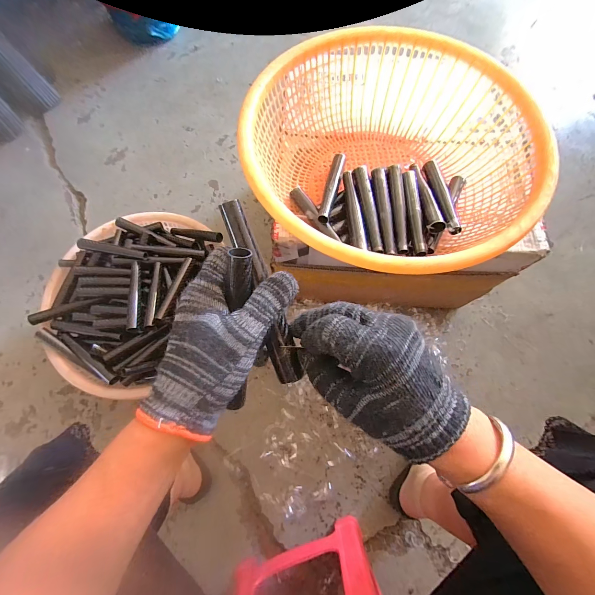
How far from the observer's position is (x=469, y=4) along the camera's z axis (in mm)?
1037

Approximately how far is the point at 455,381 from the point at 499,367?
0.113m

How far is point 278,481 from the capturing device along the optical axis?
612mm

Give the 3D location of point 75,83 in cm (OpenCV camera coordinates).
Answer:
(-71.9, -69.4, 94.8)

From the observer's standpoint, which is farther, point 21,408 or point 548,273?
point 548,273

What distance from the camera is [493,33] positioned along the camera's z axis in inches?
40.45

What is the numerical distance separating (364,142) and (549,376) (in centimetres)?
68.2

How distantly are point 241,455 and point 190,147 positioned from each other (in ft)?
2.843

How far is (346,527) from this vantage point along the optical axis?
574 mm

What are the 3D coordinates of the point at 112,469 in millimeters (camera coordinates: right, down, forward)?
(-110, 103, 174)

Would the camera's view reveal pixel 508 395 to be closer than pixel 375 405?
No

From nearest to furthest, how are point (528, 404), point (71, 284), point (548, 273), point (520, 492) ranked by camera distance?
1. point (520, 492)
2. point (71, 284)
3. point (528, 404)
4. point (548, 273)

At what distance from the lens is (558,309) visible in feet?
2.374

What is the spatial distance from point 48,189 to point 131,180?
8.90 inches

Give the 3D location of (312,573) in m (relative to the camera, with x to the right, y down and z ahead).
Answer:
(0.030, 0.547, 0.581)

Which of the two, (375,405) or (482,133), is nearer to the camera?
(375,405)

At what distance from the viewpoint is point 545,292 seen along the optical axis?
2.446ft

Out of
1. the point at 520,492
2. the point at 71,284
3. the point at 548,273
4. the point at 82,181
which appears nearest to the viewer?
the point at 520,492

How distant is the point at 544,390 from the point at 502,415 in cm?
11.6

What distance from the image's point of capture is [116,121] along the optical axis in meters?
0.920

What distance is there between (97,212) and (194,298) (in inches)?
32.40

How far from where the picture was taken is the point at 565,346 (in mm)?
705

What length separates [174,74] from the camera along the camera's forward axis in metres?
0.991
